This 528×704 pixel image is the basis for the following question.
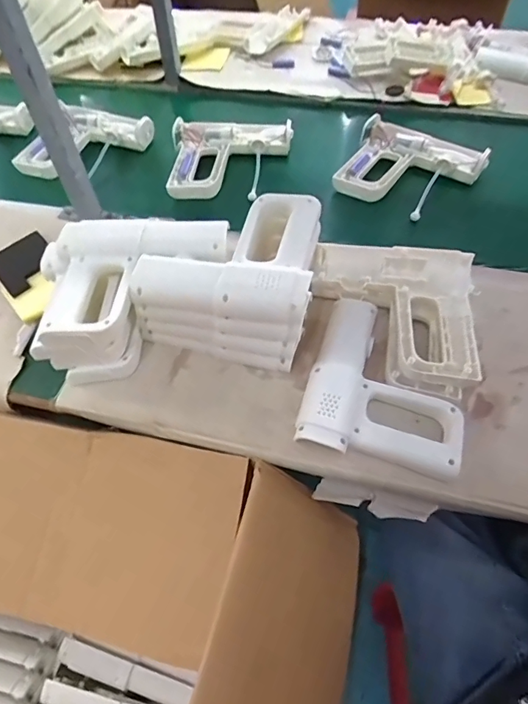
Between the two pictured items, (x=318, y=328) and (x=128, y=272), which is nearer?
(x=128, y=272)

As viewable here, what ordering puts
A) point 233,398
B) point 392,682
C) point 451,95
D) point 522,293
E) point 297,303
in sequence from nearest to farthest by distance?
point 297,303
point 233,398
point 522,293
point 451,95
point 392,682

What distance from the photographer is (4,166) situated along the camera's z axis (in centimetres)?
87.9

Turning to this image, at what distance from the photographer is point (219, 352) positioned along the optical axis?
1.897 feet

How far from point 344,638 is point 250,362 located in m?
0.348

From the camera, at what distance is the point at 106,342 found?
0.535 meters

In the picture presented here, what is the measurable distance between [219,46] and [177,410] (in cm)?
91.4

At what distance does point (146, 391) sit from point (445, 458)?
1.193 feet

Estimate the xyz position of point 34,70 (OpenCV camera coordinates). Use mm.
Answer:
(-280, -343, 543)

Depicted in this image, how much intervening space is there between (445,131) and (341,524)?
2.468 feet

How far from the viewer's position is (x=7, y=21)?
1.628 ft

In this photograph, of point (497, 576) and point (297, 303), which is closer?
point (297, 303)

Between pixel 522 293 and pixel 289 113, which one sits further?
pixel 289 113

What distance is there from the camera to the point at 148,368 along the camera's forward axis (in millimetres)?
590

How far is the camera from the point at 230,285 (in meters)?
0.501

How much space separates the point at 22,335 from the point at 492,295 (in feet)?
2.124

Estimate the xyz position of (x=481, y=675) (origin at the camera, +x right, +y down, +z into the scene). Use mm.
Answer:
(267, 398, 553)

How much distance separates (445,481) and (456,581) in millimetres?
213

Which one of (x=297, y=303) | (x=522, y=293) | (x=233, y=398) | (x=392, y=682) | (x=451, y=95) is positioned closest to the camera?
(x=297, y=303)

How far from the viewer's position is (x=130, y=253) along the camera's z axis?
54.9 cm

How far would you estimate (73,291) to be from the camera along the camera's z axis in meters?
0.514

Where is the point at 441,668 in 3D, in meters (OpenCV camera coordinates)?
(0.228, 0.407, 0.579)

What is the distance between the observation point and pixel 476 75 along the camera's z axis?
2.939 ft
